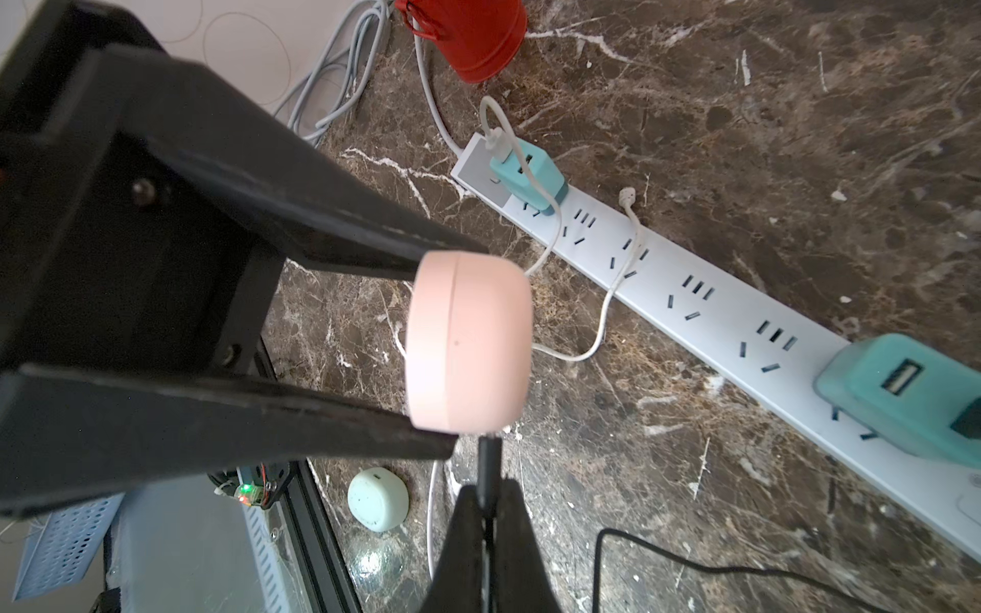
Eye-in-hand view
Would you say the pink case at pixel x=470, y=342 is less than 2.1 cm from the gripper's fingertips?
no
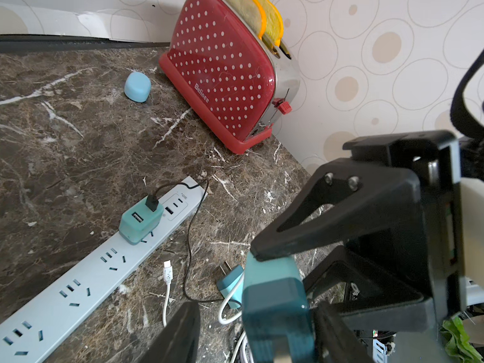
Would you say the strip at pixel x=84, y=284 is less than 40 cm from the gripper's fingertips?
yes
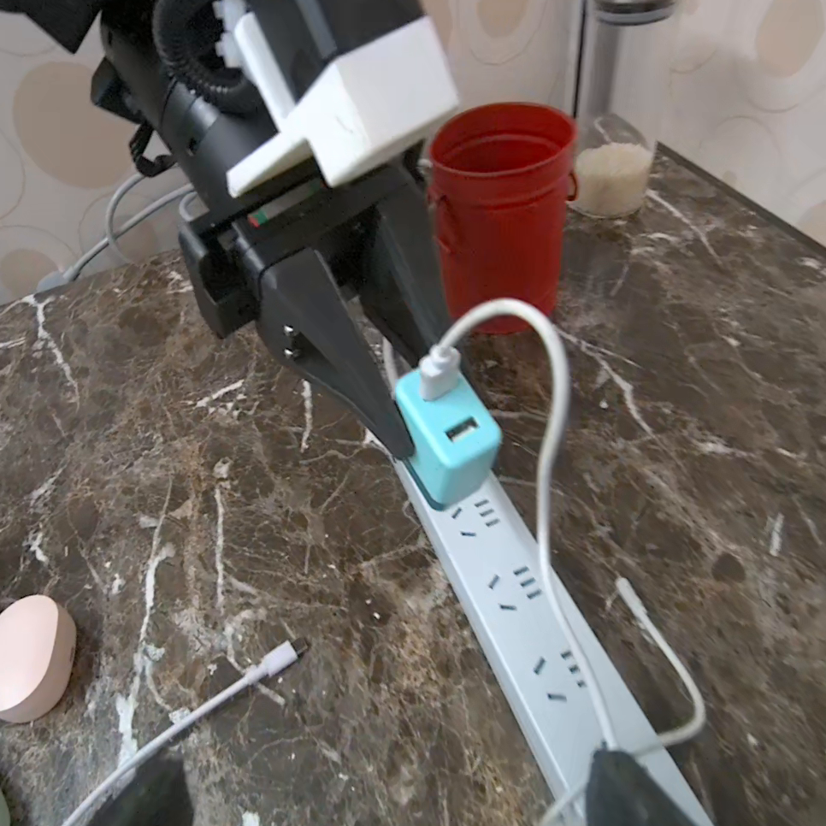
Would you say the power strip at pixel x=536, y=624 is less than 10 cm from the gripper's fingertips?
no
